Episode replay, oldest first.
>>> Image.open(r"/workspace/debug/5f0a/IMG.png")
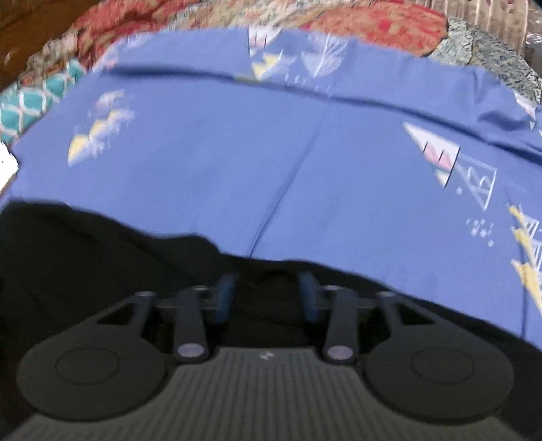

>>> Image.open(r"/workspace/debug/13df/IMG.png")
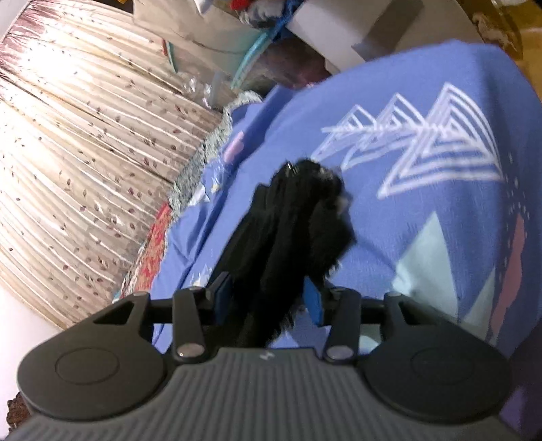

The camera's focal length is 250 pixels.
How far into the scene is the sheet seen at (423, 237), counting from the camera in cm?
9.1 centimeters
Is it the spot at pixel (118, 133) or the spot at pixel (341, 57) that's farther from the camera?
the spot at pixel (118, 133)
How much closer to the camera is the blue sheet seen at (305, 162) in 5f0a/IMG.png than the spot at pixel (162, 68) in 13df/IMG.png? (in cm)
85.4 centimeters
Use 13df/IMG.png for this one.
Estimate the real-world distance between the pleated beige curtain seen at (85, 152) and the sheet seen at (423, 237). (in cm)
161.1 centimeters
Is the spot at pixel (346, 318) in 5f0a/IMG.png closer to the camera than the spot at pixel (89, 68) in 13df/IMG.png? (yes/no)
yes
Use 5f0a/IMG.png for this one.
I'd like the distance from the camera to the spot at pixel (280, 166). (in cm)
30.5 centimeters
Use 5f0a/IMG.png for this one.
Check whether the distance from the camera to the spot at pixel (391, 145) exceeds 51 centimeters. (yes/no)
no
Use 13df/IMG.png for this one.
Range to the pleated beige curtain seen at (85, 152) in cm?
116.5 centimeters
